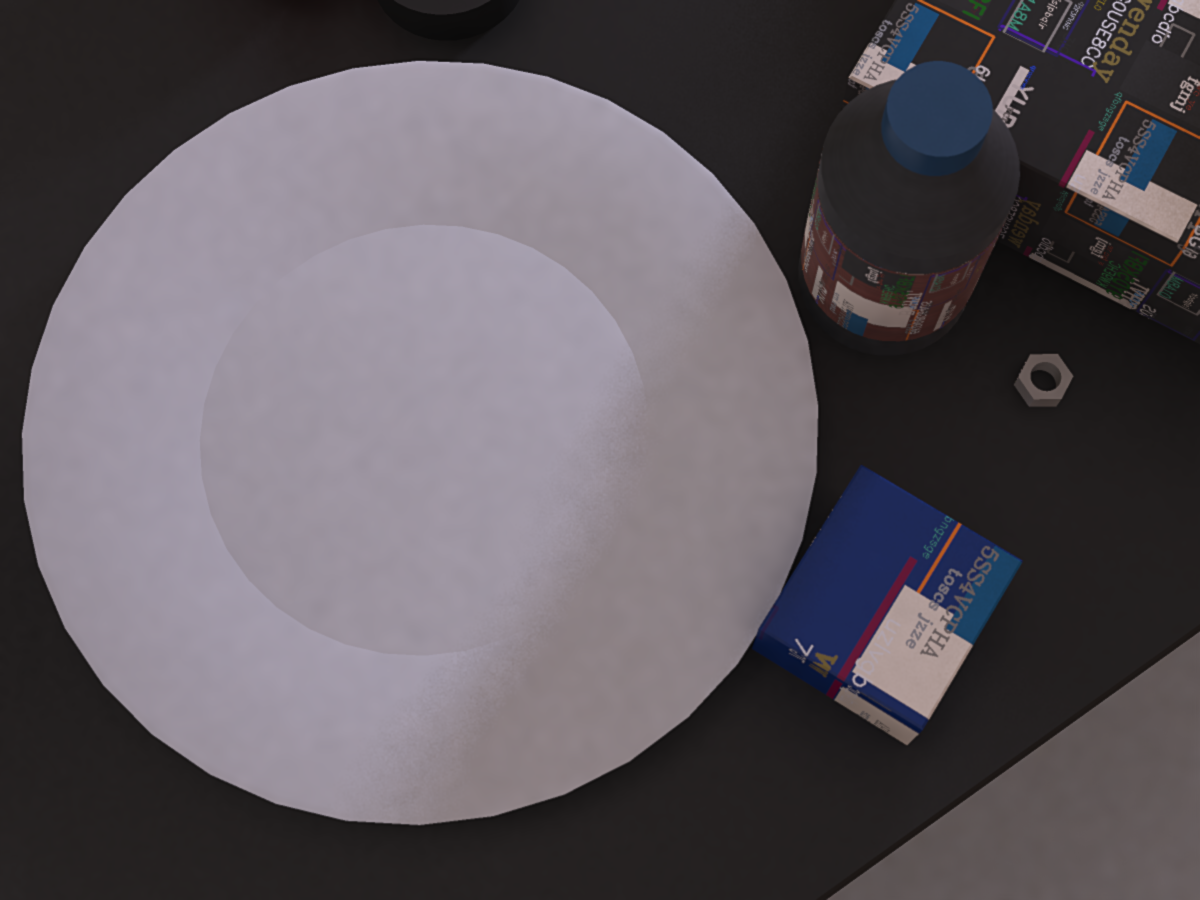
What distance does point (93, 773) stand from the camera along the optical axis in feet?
2.009

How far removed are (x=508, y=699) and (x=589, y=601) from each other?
42mm

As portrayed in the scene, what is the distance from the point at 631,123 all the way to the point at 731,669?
0.637 ft

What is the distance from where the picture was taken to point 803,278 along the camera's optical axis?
0.642 m

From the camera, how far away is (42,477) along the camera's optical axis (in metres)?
0.622

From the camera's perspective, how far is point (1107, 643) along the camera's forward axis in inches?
24.29

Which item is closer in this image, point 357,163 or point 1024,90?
point 1024,90

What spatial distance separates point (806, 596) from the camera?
586mm

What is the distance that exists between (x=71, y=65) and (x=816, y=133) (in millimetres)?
272

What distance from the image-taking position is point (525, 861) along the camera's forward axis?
1.973 feet

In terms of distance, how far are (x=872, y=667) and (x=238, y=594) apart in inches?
8.25

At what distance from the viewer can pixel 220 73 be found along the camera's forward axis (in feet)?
2.240

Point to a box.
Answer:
[885,605]

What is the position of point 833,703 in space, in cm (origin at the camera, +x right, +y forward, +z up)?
(7.6, 61.3, -8.3)

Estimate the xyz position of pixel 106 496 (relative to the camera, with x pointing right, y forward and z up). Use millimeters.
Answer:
(-165, 625, -16)

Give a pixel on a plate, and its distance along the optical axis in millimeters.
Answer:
(420,442), 637 millimeters

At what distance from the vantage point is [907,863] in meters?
1.228

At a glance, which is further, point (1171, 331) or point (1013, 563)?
point (1171, 331)

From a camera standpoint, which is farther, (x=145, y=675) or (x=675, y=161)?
(x=675, y=161)
